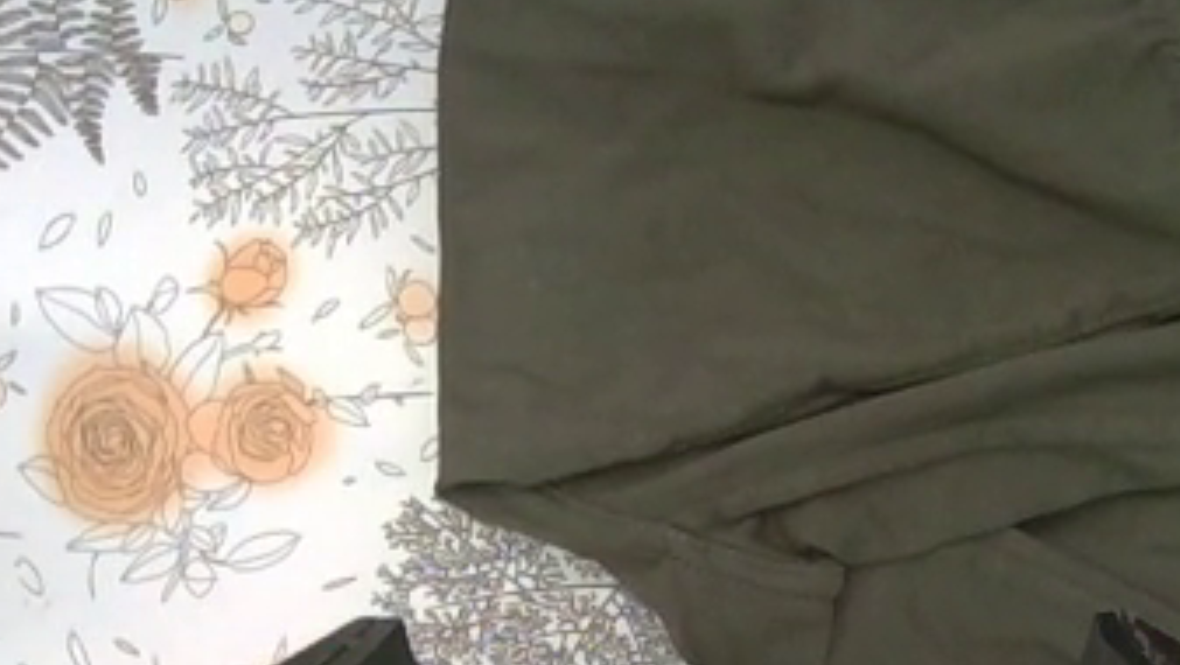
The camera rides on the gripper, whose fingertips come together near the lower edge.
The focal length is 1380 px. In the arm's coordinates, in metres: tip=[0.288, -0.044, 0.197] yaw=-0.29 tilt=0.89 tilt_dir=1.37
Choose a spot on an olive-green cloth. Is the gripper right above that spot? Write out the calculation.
Olive-green cloth: at (1038, 141)
Spot straight below the gripper: (839, 562)
Offset right in the image ~ 0.044 m
Offset up in the image ~ 0.091 m
Image right, in the arm's axes = (cos(yaw), sin(yaw)) = (cos(-0.29), sin(-0.29)) = (0.958, -0.286)
Image up, in the arm's axes = (-sin(yaw), cos(yaw)) = (0.286, 0.958)
Move = offset right * image right + offset up * image up = 0.044 * (0.958, -0.286) + 0.091 * (0.286, 0.958) = (0.068, 0.075) m
Goal = tip + move = (0.288, -0.044) + (0.068, 0.075) = (0.356, 0.031) m
Length of the move = sqrt(0.068**2 + 0.075**2) = 0.101 m
Lined up (within 0.02 m)? 0.101 >= 0.02, so no
